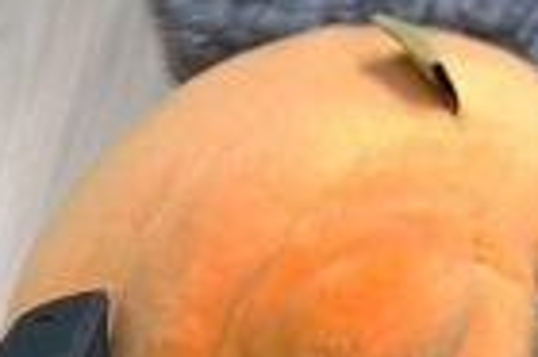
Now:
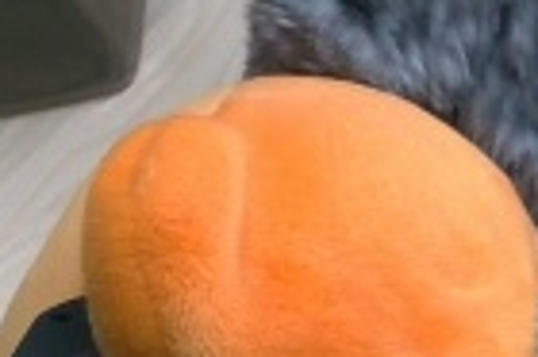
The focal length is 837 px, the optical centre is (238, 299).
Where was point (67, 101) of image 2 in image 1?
out of view
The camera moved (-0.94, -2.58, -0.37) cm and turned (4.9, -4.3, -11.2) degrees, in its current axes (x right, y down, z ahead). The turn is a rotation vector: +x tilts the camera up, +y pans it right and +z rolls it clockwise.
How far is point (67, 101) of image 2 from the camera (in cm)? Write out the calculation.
Match in image 1: out of view, so can't triangulate
Depth by eye ≈ 36.4 cm
